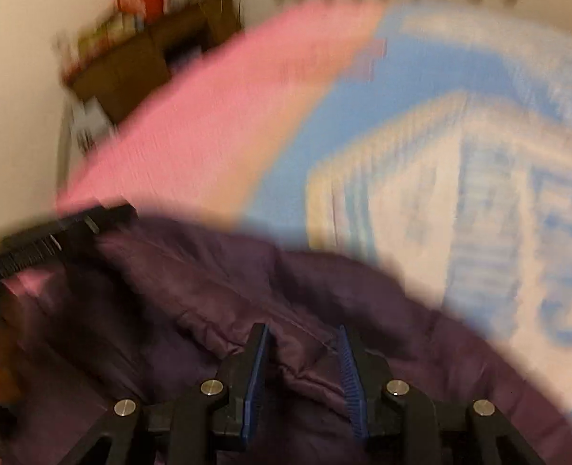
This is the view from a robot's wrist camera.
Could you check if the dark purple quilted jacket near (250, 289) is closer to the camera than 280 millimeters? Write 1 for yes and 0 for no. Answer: 1
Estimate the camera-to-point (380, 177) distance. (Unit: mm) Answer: roughly 214 millimeters
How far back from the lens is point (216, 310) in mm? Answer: roughly 143 millimeters
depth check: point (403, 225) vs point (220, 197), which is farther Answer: point (220, 197)
